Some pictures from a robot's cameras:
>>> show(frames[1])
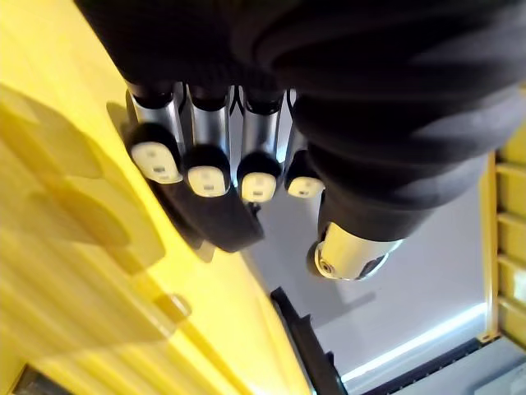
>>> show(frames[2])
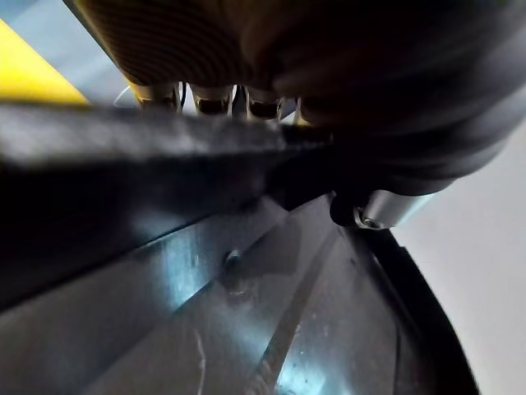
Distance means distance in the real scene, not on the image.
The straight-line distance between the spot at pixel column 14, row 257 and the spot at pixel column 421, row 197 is 130 mm.
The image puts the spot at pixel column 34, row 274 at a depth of 80 mm.
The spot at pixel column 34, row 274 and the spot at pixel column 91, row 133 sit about 55 mm from each other.
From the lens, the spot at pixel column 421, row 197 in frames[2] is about 94 mm away.
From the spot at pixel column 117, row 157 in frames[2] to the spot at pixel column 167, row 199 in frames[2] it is 27 mm.
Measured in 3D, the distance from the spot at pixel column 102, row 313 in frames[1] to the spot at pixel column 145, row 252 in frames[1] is 28 mm.
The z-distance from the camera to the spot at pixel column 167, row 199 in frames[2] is 86 mm.
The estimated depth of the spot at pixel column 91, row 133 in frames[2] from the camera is 60 mm.
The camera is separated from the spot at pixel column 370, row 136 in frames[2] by 74 mm.
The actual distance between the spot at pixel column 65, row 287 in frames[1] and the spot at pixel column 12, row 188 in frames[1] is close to 30 mm.
